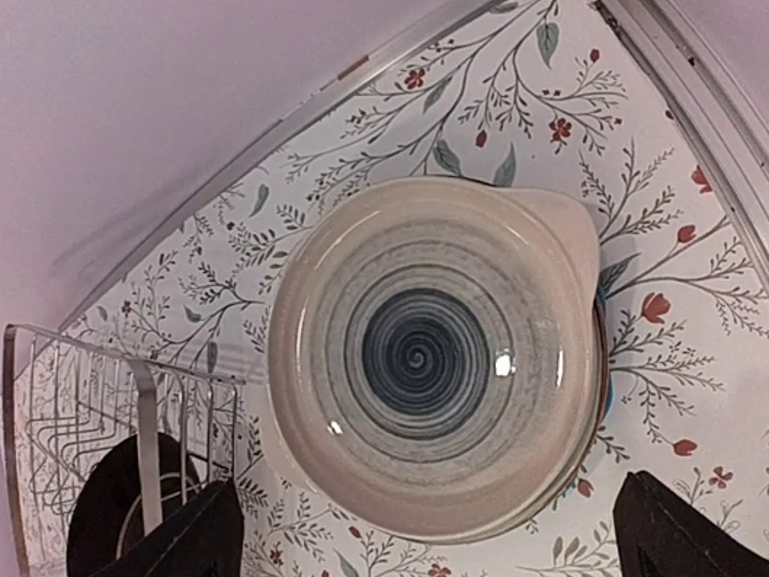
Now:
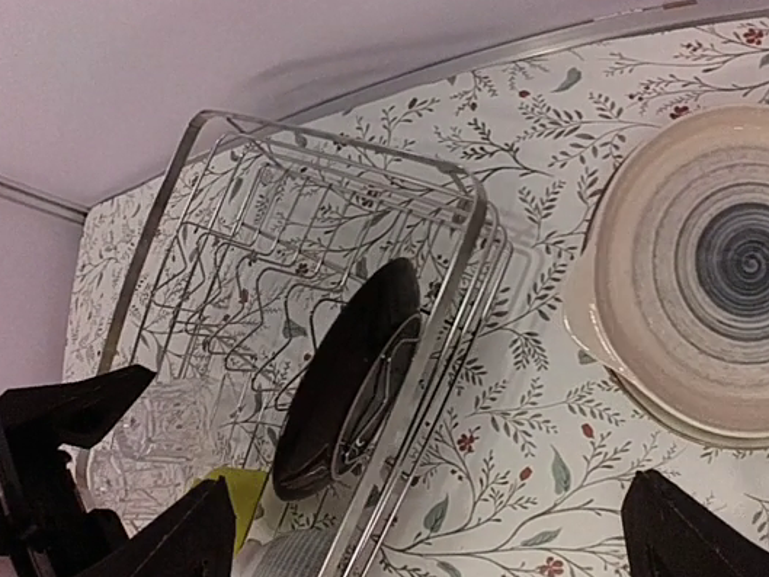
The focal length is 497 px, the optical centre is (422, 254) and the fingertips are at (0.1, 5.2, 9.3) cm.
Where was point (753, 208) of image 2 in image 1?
[407, 296]
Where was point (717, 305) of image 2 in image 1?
[394, 410]
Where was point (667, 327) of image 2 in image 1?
[357, 441]
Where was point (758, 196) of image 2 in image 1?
[409, 282]
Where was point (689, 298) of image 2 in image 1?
[368, 408]
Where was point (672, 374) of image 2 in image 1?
[375, 483]
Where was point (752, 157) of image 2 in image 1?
[397, 239]
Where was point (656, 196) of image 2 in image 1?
[319, 312]
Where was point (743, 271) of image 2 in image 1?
[410, 367]
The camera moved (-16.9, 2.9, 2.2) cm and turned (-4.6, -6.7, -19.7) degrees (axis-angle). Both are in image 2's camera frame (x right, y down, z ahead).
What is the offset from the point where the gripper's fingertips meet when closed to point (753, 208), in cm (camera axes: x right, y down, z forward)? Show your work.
Match in image 1: (407, 296)
Lens distortion: too large to triangulate
Depth by eye ~ 23.8 cm
Right of the camera ~ 18.8 cm
Down from the camera ~ -2.6 cm
From the fingertips = (right, down, depth) - fingertips = (18.8, -2.6, 23.8) - (0.1, 5.2, 9.3) = (18.7, -7.8, 14.5) cm
Between the fingers? no
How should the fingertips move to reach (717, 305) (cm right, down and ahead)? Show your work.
Match in image 1: (394, 410)
Lens distortion: too large to triangulate
Depth by eye ~ 23.8 cm
Right of the camera ~ 16.1 cm
Down from the camera ~ 2.8 cm
From the fingertips = (right, down, depth) - fingertips = (16.1, 2.8, 23.8) - (0.1, 5.2, 9.3) = (16.0, -2.4, 14.5) cm
Between the fingers? no
